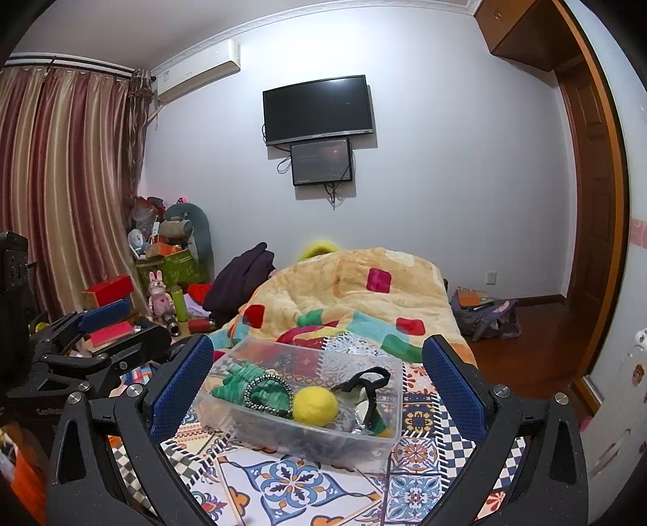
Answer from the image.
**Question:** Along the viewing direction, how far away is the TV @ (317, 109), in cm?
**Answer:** The estimated depth of the TV @ (317, 109) from the camera is 141.3 centimeters.

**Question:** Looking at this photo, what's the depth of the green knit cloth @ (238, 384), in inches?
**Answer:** The estimated depth of the green knit cloth @ (238, 384) from the camera is 10.4 inches.

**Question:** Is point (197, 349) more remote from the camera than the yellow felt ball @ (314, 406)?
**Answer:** No.

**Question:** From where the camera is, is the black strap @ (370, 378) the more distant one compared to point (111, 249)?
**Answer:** No.

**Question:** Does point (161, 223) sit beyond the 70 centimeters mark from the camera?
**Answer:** Yes.

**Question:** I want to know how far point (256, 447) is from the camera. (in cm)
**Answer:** Relative to the camera, point (256, 447) sits at a depth of 25.5 centimeters.

